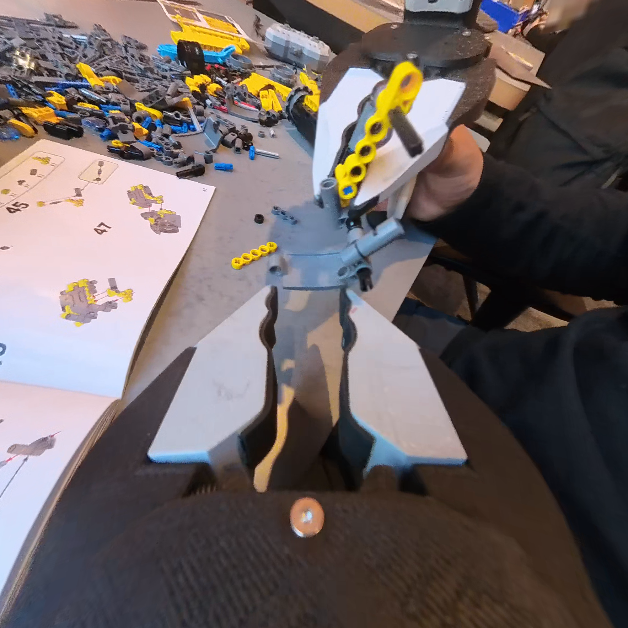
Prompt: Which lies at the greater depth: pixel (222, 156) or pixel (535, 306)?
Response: pixel (535, 306)

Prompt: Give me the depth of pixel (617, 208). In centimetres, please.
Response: 26.3

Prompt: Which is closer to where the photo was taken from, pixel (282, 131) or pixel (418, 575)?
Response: pixel (418, 575)

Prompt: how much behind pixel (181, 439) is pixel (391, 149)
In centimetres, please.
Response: 6.6

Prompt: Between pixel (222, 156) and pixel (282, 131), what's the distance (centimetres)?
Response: 10.4

